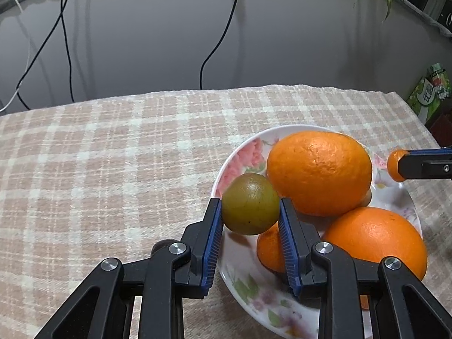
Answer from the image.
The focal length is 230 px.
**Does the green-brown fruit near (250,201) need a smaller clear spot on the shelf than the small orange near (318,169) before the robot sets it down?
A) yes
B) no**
A) yes

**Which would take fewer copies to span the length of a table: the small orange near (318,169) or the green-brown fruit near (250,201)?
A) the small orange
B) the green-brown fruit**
A) the small orange

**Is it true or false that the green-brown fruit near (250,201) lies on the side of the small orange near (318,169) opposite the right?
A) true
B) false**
A) true

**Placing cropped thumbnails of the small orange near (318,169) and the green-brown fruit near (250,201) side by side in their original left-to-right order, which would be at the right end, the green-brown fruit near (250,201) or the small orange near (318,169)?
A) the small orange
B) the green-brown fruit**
A) the small orange

